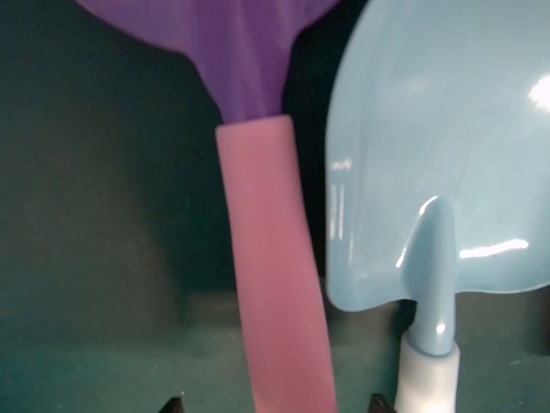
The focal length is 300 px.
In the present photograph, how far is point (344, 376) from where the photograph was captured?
4.70 inches

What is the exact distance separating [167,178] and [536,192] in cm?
9.7

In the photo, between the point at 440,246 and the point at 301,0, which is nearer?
the point at 301,0

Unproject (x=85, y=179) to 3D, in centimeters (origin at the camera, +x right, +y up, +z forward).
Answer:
(-5.1, 0.7, 8.3)

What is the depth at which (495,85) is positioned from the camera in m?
0.066

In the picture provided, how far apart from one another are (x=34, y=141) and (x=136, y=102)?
2.9cm

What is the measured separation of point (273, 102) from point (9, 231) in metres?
0.085

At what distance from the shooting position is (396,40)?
6.3cm

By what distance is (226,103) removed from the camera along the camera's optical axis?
6.7 centimetres

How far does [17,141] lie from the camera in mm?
79

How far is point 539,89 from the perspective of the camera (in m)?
0.066

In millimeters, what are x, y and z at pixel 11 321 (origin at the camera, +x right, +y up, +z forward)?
(-91, -37, 103)

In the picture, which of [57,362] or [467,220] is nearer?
[467,220]

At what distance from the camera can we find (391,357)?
11.6 cm

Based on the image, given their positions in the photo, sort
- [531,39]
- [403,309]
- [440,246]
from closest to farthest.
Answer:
[531,39], [440,246], [403,309]

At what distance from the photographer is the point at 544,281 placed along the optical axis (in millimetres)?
90

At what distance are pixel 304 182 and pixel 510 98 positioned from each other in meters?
0.050

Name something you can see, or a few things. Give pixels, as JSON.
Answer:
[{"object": "purple shovel", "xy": [214, 6]}]
